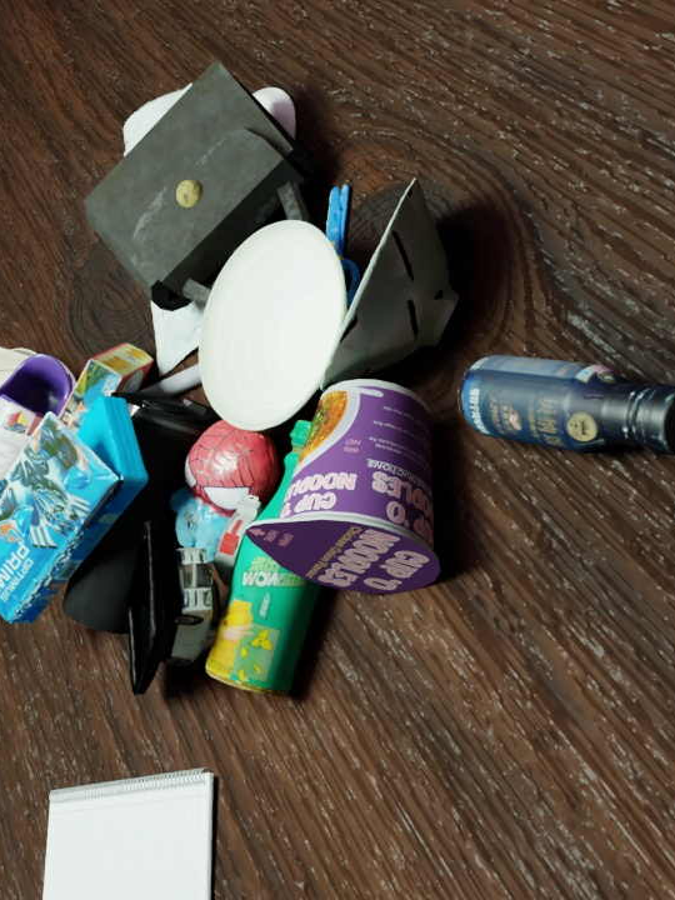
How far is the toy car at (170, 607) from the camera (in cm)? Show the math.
Opposite edges: (170, 536), (136, 694)
Real size ≈ 13.3 cm
Apparent size = √((170 − 136)² + (694 − 536)²) = 162 px
Focal length ≈ 1150 px
Distance from the camera = focal length × real size ÷ apparent size = 1150 × 13.3 ÷ 162 = 94.4 cm
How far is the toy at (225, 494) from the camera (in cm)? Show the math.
Opposite edges: (253, 431), (195, 548)
Real size ≈ 11.2 cm
Apparent size = √((253 − 195)² + (548 − 431)²) = 131 px
Distance from the camera = focal length × real size ÷ apparent size = 1150 × 11.2 ÷ 131 = 98.3 cm
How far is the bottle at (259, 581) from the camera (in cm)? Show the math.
Opposite edges: (308, 421), (232, 686)
Real size ≈ 21.4 cm
Apparent size = √((308 − 232)² + (686 − 421)²) = 276 px
Distance from the camera = focal length × real size ÷ apparent size = 1150 × 21.4 ÷ 276 = 89.2 cm
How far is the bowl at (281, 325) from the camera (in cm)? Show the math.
Opposite edges: (313, 224), (227, 423)
Real size ≈ 18.1 cm
Apparent size = √((313 − 227)² + (423 − 224)²) = 217 px
Distance from the camera = focal length × real size ÷ apparent size = 1150 × 18.1 ÷ 217 = 95.9 cm
